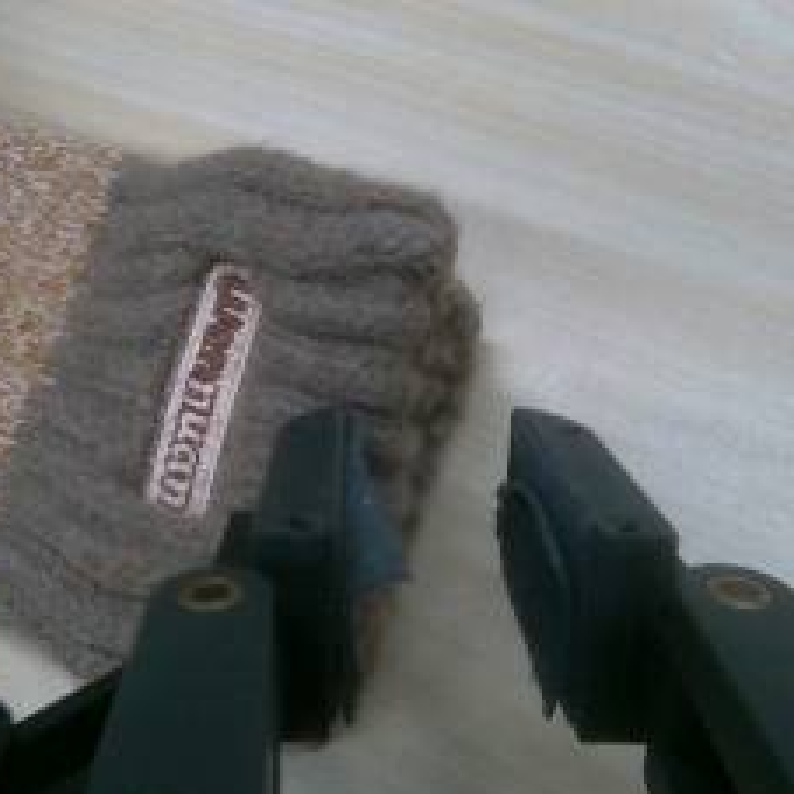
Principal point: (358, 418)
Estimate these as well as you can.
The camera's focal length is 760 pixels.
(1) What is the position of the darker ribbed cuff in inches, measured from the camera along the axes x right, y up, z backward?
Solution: (-0.3, 0.8, -4.6)
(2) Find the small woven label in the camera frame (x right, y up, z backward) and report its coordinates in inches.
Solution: (-0.9, 0.2, -4.6)
